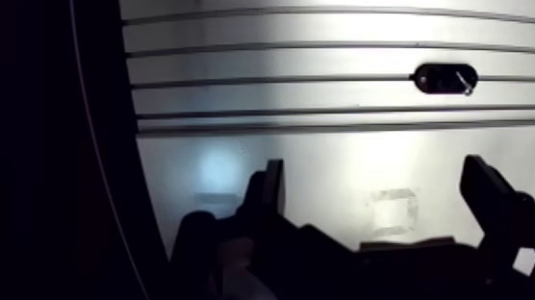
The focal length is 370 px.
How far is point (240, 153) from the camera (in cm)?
56.0
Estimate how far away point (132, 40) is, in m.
0.496
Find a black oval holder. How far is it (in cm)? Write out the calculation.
Pixel: (445, 79)
Endpoints: (443, 93), (445, 62)
Size in the image = √((445 - 443)² + (93 - 62)²) = 31 px
Physical size ≈ 4.6 cm
Depth = focal length · physical size / size in the image = 370 · 4.6 / 31 = 54.9 cm
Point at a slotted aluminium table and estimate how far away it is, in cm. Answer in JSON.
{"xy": [318, 30], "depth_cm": 50.4}
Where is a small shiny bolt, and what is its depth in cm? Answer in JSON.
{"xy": [465, 85], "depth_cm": 51.5}
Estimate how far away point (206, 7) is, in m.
0.483
